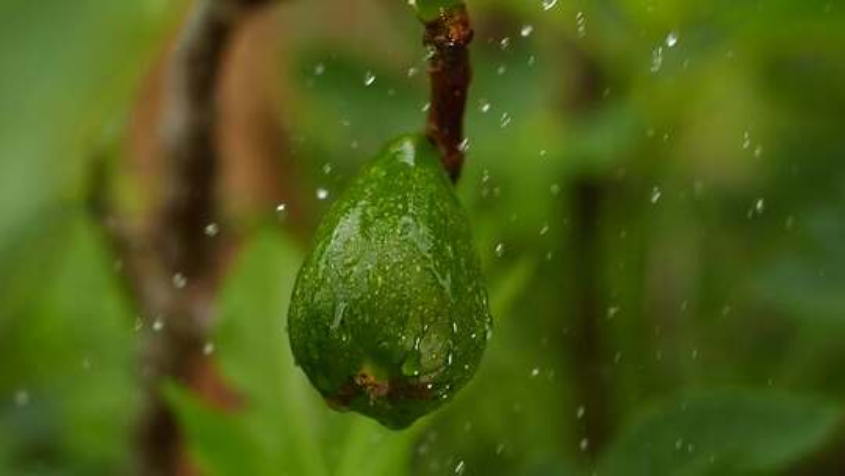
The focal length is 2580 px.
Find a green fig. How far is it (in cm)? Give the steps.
Location: (391, 292)
Edge pixels: (379, 420), (410, 135)
Apparent span = sqrt((410 - 379)^2 + (420 - 135)^2) = 287 px
Actual span ≈ 6.3 cm
Distance from the camera = focal length * actual span / apparent span = 2580 * 6.3 / 287 = 56.6 cm
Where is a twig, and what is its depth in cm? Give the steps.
Location: (449, 83)
Edge pixels: (449, 8), (453, 180)
Apparent span = sqrt((453 - 449)^2 + (180 - 8)^2) = 172 px
Actual span ≈ 3.8 cm
Distance from the camera = focal length * actual span / apparent span = 2580 * 3.8 / 172 = 57.0 cm
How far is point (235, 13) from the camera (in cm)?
79.6
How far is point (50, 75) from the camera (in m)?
0.454
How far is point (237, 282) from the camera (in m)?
0.836
